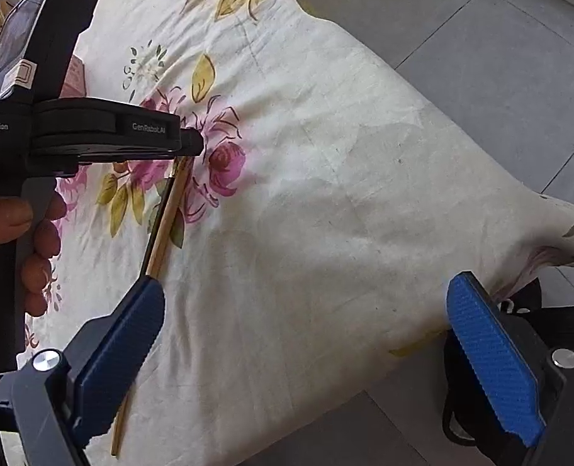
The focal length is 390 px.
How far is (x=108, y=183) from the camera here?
31.5cm

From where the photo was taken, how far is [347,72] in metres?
0.23

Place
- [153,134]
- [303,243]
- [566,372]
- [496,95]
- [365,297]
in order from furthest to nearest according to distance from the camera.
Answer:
[496,95] > [303,243] > [365,297] > [153,134] > [566,372]

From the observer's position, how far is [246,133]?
0.857ft

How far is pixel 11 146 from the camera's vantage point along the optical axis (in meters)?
0.12

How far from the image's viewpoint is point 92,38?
40.4cm

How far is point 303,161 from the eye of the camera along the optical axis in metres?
0.24

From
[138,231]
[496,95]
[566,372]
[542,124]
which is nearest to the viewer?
[566,372]

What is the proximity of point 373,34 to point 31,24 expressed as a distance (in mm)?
593

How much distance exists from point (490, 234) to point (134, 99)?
0.32 metres

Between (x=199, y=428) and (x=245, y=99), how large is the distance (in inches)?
9.15

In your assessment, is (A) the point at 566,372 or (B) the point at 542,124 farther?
(B) the point at 542,124

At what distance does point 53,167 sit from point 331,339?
0.537ft

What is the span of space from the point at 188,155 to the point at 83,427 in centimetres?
21.6

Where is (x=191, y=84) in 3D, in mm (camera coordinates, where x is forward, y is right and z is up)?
(298, -81, 121)

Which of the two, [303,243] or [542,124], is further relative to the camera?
[542,124]

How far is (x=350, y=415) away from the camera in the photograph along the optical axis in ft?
1.64

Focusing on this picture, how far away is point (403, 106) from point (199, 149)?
14.4 centimetres

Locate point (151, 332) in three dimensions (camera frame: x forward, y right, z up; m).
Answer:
(0.109, -0.040, -0.031)

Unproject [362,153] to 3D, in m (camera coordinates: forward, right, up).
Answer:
(0.220, 0.044, 0.046)

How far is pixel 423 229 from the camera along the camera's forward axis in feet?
0.65

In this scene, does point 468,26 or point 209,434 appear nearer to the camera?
point 209,434

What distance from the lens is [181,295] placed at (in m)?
0.26
